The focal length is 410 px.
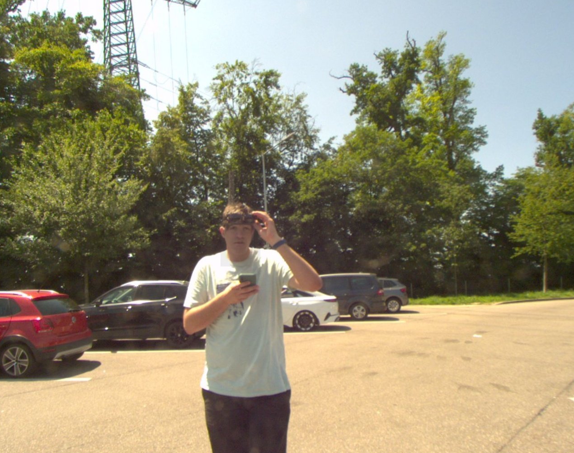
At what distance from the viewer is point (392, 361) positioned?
7.91 meters

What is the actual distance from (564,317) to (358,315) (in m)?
7.47

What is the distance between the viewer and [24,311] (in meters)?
6.65

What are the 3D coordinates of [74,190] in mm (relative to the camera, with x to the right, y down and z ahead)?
(-8747, -1421, 16871)

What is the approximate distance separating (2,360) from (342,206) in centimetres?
2834

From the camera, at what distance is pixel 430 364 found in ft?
24.9

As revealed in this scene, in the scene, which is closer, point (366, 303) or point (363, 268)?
point (366, 303)

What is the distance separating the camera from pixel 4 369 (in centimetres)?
636

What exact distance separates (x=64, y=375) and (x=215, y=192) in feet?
76.3

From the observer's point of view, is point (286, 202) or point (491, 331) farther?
point (286, 202)

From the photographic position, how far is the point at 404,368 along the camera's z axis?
726cm

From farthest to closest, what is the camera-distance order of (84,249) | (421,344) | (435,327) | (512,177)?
(512,177)
(84,249)
(435,327)
(421,344)

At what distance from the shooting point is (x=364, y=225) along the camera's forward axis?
92.1 ft

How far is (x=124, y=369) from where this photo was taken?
757cm

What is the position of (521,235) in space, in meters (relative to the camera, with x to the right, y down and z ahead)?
(15.48, 0.71, 28.31)

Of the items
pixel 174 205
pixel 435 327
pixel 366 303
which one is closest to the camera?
pixel 435 327

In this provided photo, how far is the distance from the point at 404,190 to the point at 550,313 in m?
12.8

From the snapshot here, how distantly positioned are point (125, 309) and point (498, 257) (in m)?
34.8

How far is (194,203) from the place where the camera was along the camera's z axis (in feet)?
95.5

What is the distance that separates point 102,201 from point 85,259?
279 cm

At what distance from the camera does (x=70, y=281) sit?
21.0 m

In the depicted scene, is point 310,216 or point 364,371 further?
point 310,216

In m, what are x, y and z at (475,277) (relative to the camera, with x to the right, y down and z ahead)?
(17.00, 4.82, 37.92)
